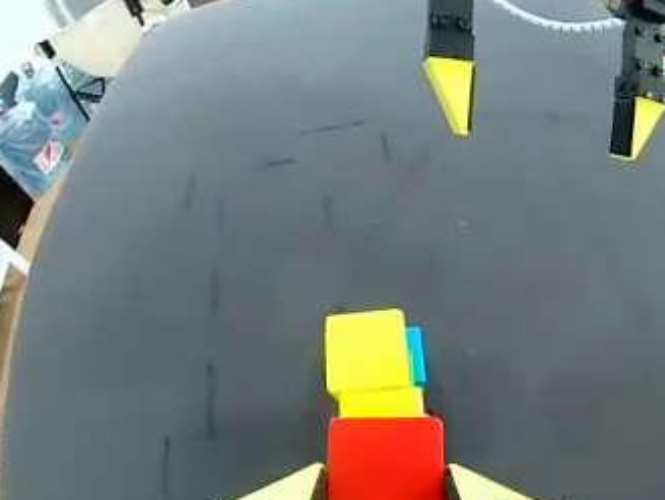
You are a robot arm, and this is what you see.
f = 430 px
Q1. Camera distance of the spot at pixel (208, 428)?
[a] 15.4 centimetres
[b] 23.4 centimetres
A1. b

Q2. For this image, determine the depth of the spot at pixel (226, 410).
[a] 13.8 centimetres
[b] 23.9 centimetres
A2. b

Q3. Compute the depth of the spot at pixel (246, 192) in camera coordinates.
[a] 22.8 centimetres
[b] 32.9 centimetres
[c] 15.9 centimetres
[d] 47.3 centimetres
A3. b

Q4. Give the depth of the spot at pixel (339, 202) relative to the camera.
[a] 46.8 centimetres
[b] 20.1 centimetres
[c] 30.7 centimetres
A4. c

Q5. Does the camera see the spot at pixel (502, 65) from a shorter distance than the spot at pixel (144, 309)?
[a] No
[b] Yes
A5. a

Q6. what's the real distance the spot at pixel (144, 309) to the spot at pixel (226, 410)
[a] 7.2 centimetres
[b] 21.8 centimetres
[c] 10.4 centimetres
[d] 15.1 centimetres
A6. c

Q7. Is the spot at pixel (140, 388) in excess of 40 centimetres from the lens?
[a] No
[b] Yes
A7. a

